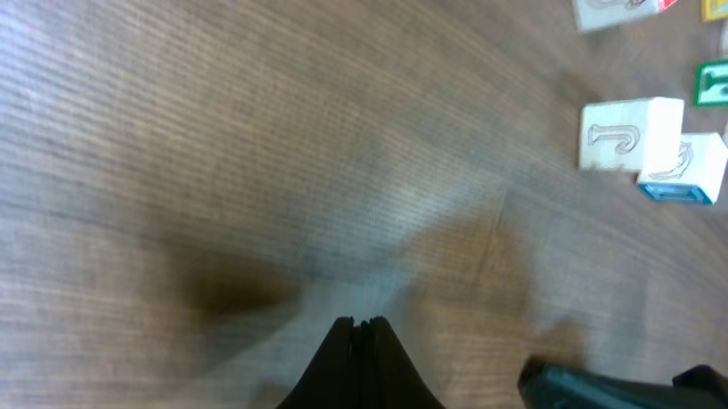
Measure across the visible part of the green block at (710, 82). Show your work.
Actual size ≈ 2.9 cm
Endpoints: (710, 61), (710, 106)
Size in the image = 106 - 61 = 45 px
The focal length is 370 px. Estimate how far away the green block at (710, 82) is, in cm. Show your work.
Distance from the camera = focal length × actual size / size in the image = 370 × 2.9 / 45 = 23.8 cm
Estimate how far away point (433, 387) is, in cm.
14.2
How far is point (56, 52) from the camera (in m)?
0.07
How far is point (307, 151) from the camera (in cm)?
10.3
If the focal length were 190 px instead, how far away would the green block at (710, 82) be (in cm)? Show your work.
Distance from the camera = focal length × actual size / size in the image = 190 × 2.9 / 45 = 12.2 cm
